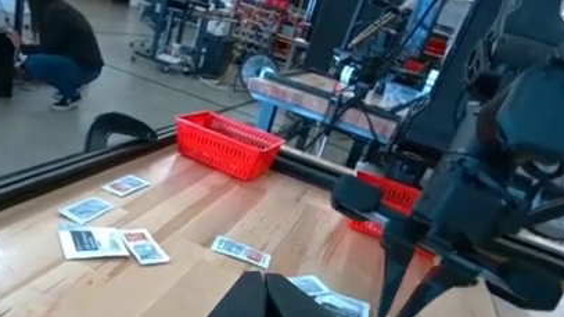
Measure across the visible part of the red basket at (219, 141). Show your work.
Physical size ≈ 15.6 cm
Edge pixels: (176, 125), (271, 163)
Size in pixels = sqrt((271 - 176)^2 + (163 - 125)^2) = 102 px
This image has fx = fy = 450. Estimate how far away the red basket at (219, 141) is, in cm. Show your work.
Distance from the camera = focal length * physical size / size in pixels = 450 * 15.6 / 102 = 68.8 cm
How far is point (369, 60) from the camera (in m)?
1.58
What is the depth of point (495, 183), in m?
0.32
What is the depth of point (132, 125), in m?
0.66
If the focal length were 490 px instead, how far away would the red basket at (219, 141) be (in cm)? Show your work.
Distance from the camera = focal length * physical size / size in pixels = 490 * 15.6 / 102 = 74.9 cm
